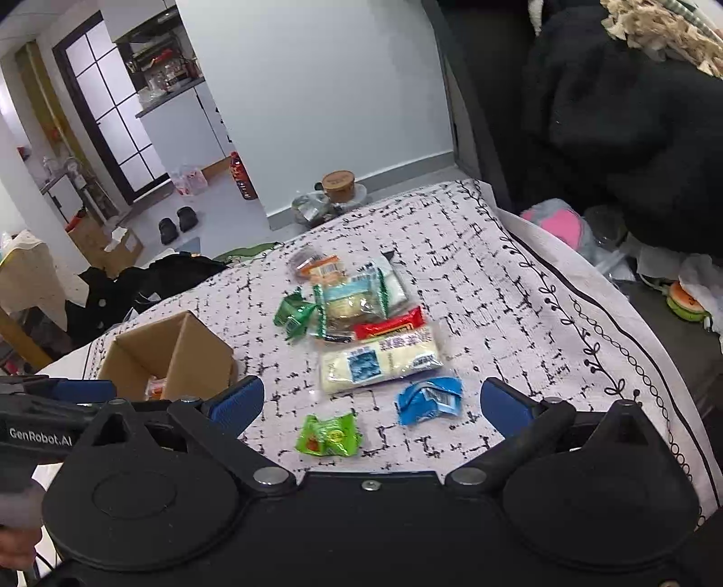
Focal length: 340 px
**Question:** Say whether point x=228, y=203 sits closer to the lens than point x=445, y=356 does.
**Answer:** No.

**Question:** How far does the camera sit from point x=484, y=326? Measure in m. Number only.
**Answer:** 0.33

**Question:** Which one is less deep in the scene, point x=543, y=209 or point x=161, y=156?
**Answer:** point x=543, y=209

